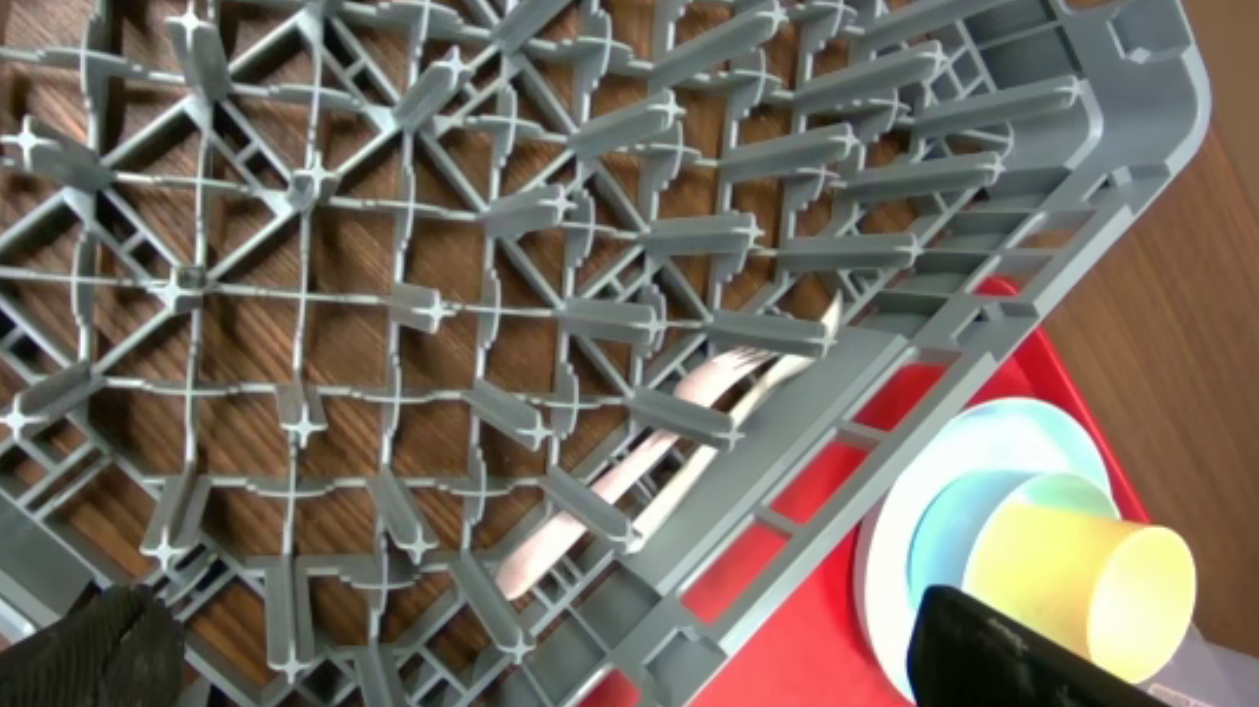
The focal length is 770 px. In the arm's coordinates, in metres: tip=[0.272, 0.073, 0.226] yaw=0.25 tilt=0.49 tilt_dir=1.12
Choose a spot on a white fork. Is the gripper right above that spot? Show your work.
White fork: at (719, 374)
Going straight down, the gripper lands at: (356, 390)
Error right in the picture ≈ 0.155 m
Error up in the picture ≈ 0.005 m
Picture right, in the arm's axes = (cos(yaw), sin(yaw)) = (cos(0.25), sin(0.25)) = (0.969, 0.247)
Picture up, in the arm's axes = (-sin(yaw), cos(yaw)) = (-0.247, 0.969)
Move = error right * picture right + error up * picture up = 0.155 * (0.969, 0.247) + 0.005 * (-0.247, 0.969) = (0.149, 0.043) m
Target = tip + move = (0.272, 0.073) + (0.149, 0.043) = (0.421, 0.116) m
Length of the move = sqrt(0.149^2 + 0.043^2) = 0.155 m
Lined up (within 0.02 m)? 0.155 >= 0.02, so no
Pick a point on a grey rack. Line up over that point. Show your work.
Grey rack: at (1040, 95)
Going straight down, the gripper lands at: (356, 390)
Error right in the picture ≈ 0.304 m
Error up in the picture ≈ 0.133 m
Picture right, in the arm's axes = (cos(yaw), sin(yaw)) = (cos(0.25), sin(0.25)) = (0.969, 0.247)
Picture up, in the arm's axes = (-sin(yaw), cos(yaw)) = (-0.247, 0.969)
Move = error right * picture right + error up * picture up = 0.304 * (0.969, 0.247) + 0.133 * (-0.247, 0.969) = (0.262, 0.204) m
Target = tip + move = (0.272, 0.073) + (0.262, 0.204) = (0.534, 0.277) m
Length of the move = sqrt(0.262^2 + 0.204^2) = 0.332 m
Lined up before the move (within 0.02 m)? 0.332 >= 0.02, so no
